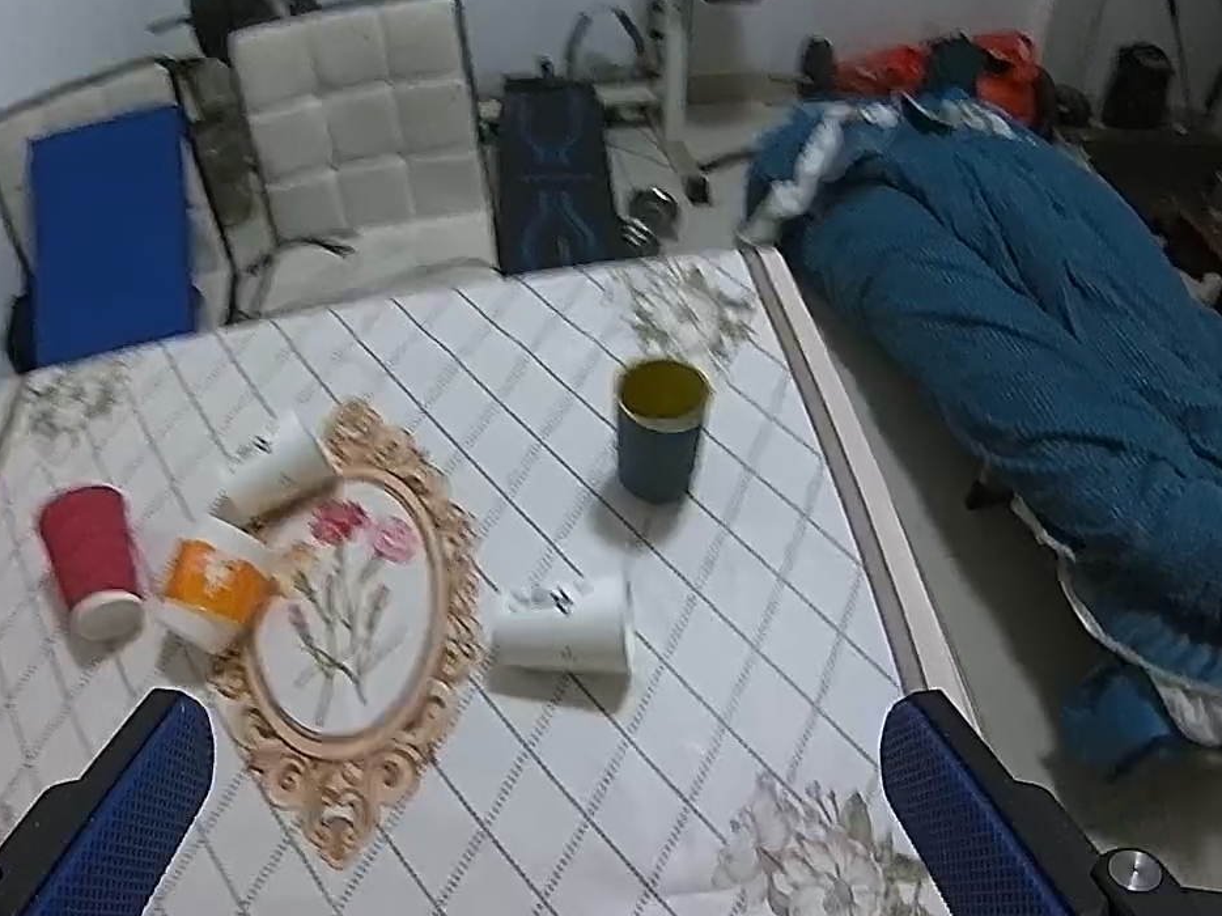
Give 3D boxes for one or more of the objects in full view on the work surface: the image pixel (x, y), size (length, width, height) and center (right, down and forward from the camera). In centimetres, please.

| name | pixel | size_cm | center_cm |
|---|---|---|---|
| white paper cup | [568, 624] | [9.3, 5.4, 6.8] | [-3.4, 12.2, 54.5] |
| orange and white cup | [213, 582] | [8.9, 6.8, 7.6] | [-29.3, 10.5, 55.0] |
| red paper cup | [84, 531] | [10.8, 7.4, 8.0] | [-41.1, 9.0, 55.7] |
| dark green cup | [662, 405] | [6.3, 6.2, 10.4] | [3.8, -1.5, 63.0] |

